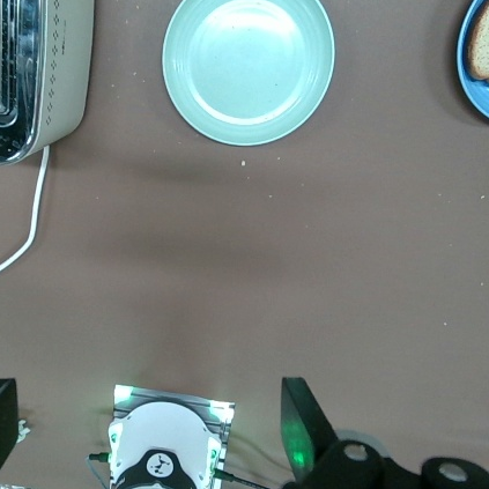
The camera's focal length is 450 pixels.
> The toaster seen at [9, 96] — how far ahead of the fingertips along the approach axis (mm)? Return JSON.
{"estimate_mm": 246}
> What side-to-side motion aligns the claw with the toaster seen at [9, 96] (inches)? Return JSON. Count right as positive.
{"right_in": -5.5}
